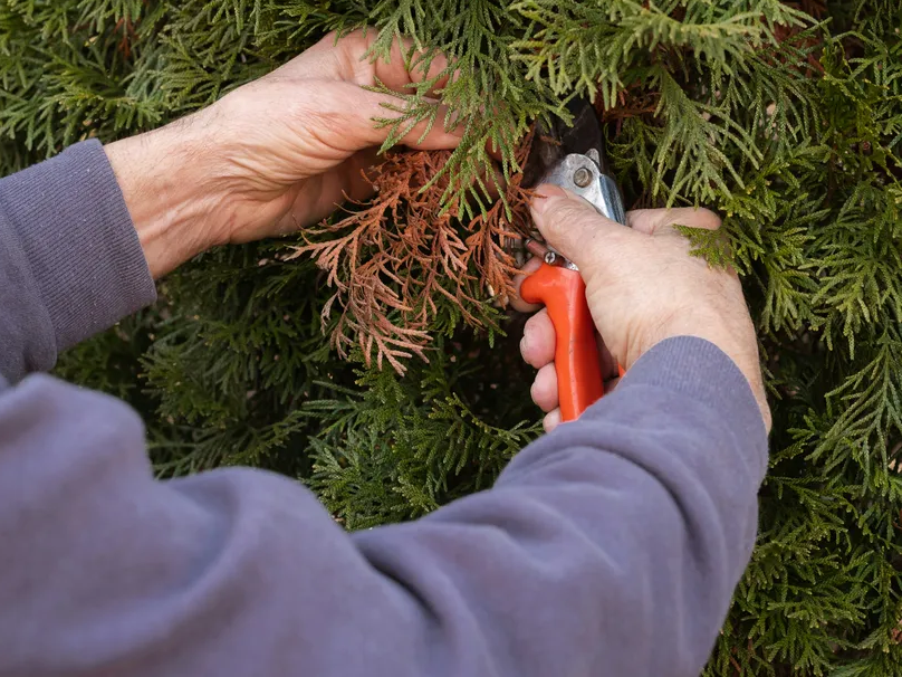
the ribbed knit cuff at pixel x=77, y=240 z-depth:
34 inches.
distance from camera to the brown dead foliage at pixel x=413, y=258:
34 inches.
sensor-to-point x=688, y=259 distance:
30 inches.
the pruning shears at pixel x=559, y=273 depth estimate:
33 inches.
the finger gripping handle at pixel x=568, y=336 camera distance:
32 inches.
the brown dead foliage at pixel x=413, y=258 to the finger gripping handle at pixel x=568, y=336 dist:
4 inches.
